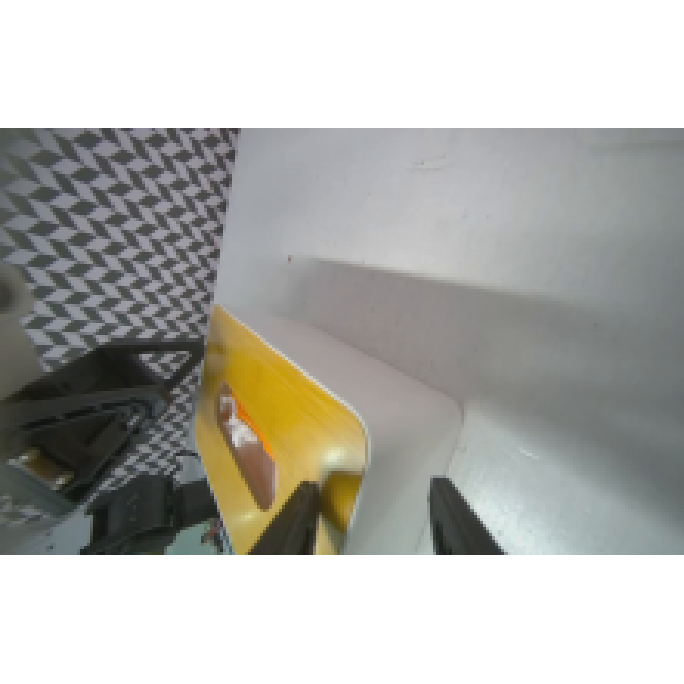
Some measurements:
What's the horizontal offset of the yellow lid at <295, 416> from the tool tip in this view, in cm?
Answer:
Close to 3.0 centimeters to the left.
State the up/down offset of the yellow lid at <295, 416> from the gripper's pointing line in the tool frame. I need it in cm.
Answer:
Target offset 1.0 centimeters up.
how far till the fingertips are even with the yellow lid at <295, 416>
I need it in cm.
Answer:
The yellow lid at <295, 416>: 2.6 centimeters.
